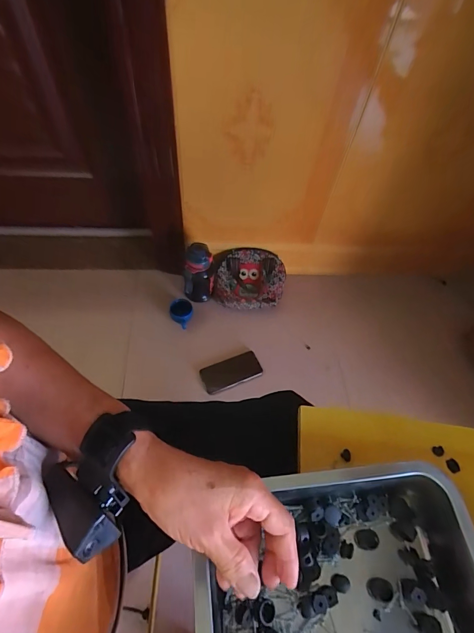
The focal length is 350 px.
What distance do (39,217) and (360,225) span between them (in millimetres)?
1016

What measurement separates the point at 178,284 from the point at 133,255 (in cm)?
24.6

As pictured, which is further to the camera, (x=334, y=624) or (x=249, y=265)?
(x=249, y=265)

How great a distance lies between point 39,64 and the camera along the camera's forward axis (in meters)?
0.82

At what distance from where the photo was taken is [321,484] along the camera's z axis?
31.5 cm

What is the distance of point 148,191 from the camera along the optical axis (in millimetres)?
1094

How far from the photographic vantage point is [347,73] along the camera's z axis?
76.2 centimetres

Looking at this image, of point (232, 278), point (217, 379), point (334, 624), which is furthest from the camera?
point (232, 278)

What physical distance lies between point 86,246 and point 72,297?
0.23 m

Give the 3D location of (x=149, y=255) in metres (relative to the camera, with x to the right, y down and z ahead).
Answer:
(-0.308, -0.214, 1.221)

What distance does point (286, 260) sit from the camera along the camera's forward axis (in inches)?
43.30

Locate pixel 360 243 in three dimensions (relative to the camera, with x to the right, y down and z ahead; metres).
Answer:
(0.385, -0.225, 1.084)

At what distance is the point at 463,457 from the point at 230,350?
25.87 inches

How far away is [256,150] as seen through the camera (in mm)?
807

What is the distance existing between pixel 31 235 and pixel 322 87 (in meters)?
1.00

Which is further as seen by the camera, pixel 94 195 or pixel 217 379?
pixel 94 195

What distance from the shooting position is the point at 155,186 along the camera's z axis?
1.08 metres

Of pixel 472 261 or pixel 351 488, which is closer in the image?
pixel 351 488

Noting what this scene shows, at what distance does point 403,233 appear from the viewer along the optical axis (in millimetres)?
1059

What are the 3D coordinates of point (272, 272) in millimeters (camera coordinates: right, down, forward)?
(109, -135, 1067)

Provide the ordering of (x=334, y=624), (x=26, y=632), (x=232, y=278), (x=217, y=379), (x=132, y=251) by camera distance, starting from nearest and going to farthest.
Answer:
1. (x=26, y=632)
2. (x=334, y=624)
3. (x=217, y=379)
4. (x=232, y=278)
5. (x=132, y=251)

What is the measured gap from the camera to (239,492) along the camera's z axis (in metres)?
0.24

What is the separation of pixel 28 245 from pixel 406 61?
90.02 inches
